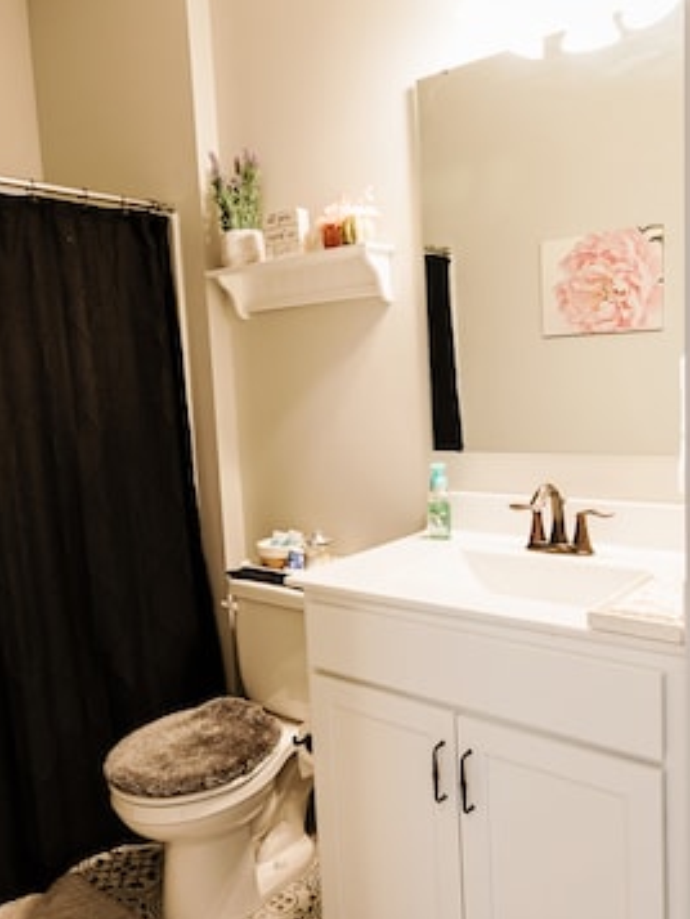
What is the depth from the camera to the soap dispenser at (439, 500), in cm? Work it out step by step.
Edge pixels: (439, 461), (439, 539)
Actual span parallel to the image plane ~ 19.0 cm
Span in pixels = 539 - 461 = 78 px
Focal length ~ 730 px
Distance from the camera = focal length * actual span / span in pixels = 730 * 19.0 / 78 = 177.8 cm
